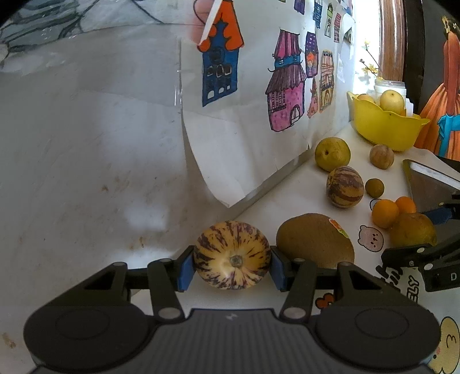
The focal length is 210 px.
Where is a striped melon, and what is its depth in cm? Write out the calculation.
Location: (232, 253)
Edge pixels: (193, 252), (270, 258)
Apparent span = √((270 - 193)² + (258 - 252)²) = 77 px
True span ≈ 4.8 cm
Depth = focal length · true span / apparent span = 210 · 4.8 / 77 = 13.1 cm
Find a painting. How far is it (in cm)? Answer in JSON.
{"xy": [285, 92], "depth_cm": 20.0}
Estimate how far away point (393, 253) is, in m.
0.148
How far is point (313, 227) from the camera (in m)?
0.142
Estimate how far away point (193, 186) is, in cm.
16.3
